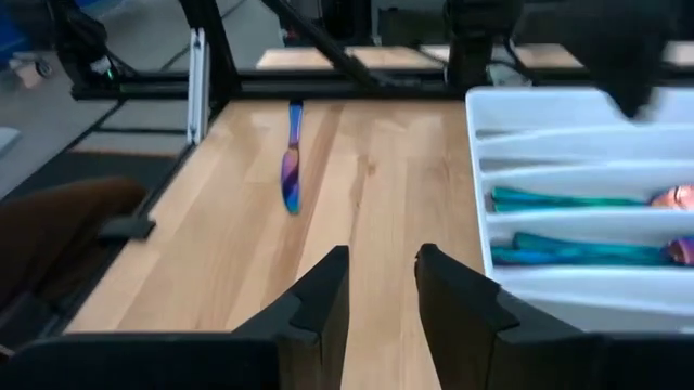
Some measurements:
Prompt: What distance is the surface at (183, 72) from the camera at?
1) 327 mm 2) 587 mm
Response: 2

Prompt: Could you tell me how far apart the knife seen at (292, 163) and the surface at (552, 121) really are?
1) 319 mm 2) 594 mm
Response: 1

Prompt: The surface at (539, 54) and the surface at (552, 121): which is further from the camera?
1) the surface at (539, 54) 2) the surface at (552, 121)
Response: 1

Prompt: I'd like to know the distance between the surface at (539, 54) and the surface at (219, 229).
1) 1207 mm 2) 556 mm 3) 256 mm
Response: 2

